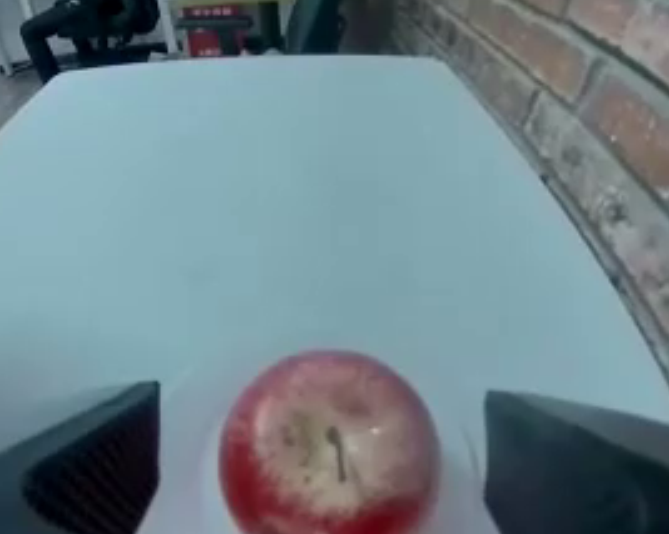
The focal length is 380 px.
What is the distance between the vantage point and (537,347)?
0.225m

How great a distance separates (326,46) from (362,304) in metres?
0.640

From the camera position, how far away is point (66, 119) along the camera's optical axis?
0.374 m

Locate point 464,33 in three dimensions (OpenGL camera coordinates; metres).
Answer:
(0.180, 0.311, -0.438)

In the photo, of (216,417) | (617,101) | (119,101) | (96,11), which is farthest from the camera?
(96,11)

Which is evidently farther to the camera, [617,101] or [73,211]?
[73,211]

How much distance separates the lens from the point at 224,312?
0.767 ft

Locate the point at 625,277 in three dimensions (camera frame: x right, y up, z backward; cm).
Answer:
(21.5, -1.3, -24.3)

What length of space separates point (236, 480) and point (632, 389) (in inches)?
9.35

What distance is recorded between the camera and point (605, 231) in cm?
26.1

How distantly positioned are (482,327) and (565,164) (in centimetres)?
17.9

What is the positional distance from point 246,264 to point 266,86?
285 millimetres

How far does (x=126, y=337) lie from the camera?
8.56 inches

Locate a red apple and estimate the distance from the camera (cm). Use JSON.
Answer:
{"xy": [331, 460], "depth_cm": 11.3}

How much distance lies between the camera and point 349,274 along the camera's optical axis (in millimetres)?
257

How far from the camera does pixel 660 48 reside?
6.98 inches

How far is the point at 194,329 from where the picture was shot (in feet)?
0.736

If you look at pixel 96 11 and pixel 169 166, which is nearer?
pixel 169 166
